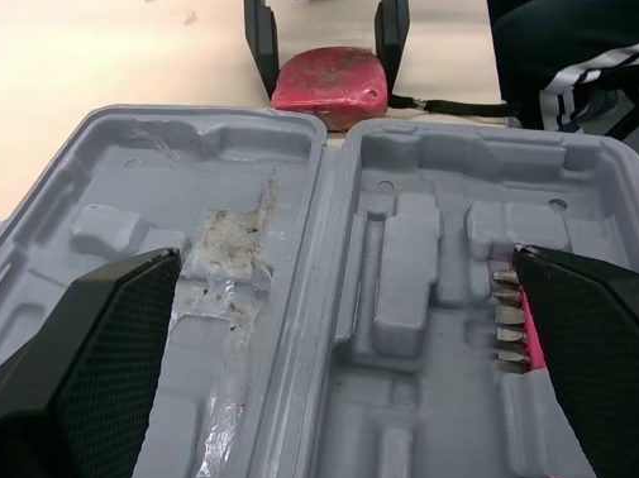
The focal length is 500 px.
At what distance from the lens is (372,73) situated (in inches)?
9.96

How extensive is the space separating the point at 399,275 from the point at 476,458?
63 mm

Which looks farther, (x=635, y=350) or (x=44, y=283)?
(x=44, y=283)

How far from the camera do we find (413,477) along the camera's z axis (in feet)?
0.510

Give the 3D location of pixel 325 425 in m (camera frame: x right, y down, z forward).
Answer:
(0.002, 0.059, 0.162)

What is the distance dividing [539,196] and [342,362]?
11.9 cm

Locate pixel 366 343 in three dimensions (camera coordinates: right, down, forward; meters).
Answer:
(0.016, 0.036, 0.177)

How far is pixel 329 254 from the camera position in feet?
0.603

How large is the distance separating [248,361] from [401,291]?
2.31 inches

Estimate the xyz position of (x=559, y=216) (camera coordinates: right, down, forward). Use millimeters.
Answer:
(93, -9, 195)

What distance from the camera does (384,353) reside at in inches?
6.91

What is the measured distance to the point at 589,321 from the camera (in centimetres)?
7.9

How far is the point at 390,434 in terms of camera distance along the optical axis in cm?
16.3

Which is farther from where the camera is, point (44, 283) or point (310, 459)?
point (44, 283)

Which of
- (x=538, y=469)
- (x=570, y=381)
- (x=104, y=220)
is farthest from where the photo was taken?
(x=104, y=220)

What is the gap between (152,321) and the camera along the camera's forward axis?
88 millimetres

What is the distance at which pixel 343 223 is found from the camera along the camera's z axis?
0.631ft

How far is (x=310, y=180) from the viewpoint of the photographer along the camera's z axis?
0.208 m

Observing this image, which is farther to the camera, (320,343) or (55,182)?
(55,182)

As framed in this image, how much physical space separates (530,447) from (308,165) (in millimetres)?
146

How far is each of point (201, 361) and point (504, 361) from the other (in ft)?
0.343

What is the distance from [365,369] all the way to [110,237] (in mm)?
111

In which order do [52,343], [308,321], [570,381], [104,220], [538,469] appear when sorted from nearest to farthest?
[52,343] < [570,381] < [538,469] < [308,321] < [104,220]
